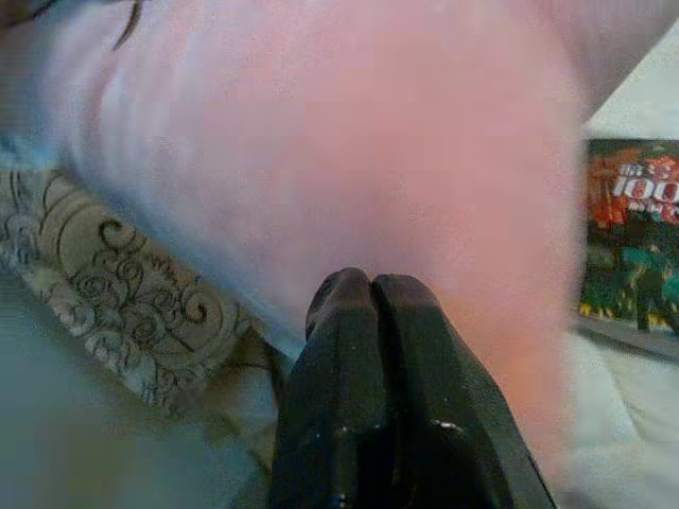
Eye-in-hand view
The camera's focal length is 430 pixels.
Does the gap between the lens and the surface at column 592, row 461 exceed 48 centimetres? no
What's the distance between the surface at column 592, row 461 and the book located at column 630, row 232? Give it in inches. approx. 6.4 inches
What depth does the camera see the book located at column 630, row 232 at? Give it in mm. approx. 318 millimetres
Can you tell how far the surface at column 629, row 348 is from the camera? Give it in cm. approx. 27.2 centimetres
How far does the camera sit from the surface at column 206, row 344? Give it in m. approx. 0.340 metres
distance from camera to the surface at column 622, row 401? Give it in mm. approx. 263 millimetres
